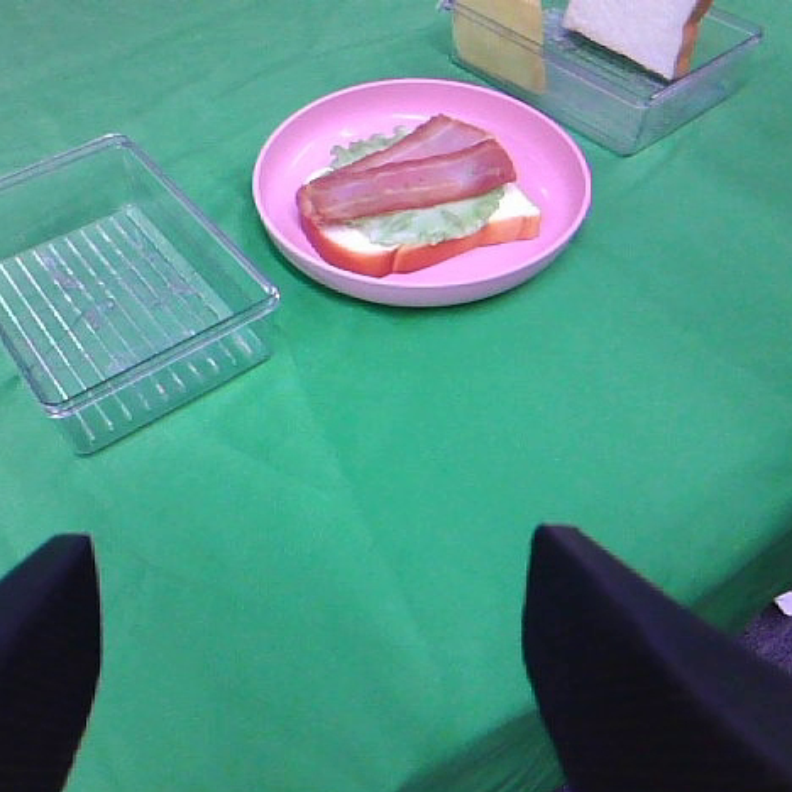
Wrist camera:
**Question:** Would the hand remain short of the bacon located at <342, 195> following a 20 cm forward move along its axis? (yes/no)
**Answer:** Yes.

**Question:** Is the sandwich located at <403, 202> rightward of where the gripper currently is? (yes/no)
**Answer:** Yes.

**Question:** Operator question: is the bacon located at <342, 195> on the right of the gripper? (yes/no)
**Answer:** Yes.

